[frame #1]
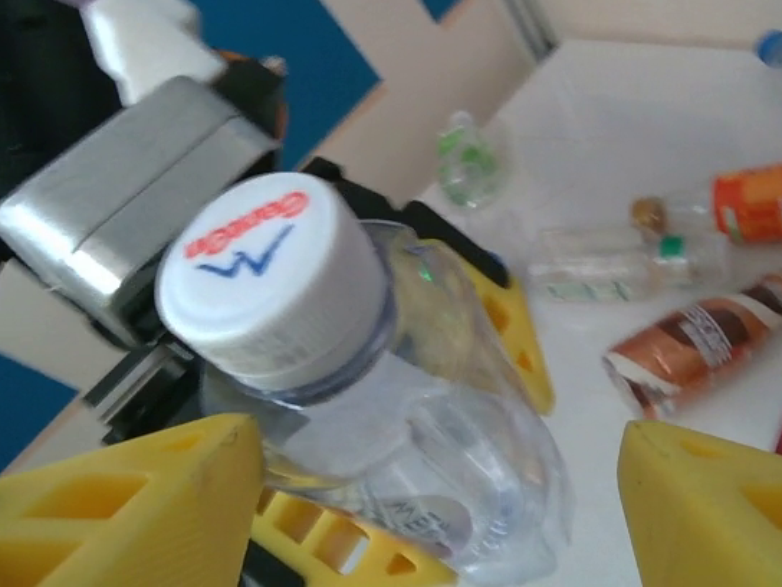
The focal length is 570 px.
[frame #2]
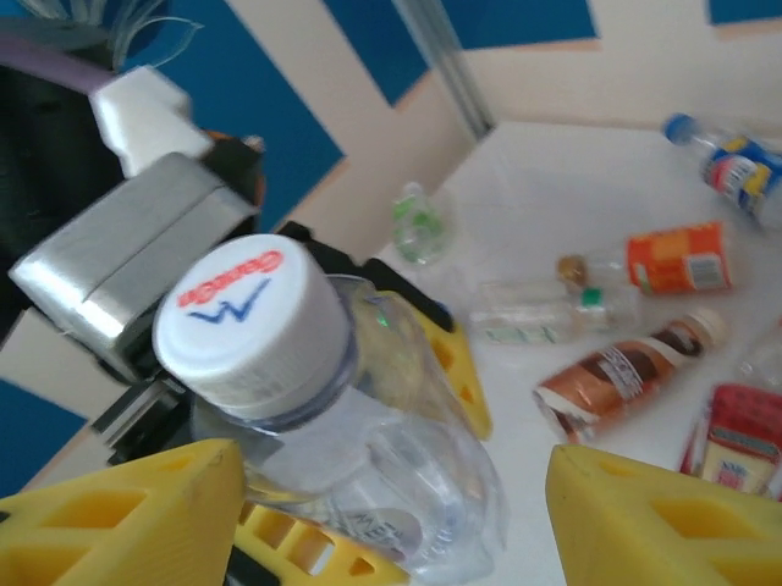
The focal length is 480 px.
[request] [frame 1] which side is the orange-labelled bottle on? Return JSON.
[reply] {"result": "right"}
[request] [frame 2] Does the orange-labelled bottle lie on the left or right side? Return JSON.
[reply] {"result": "right"}
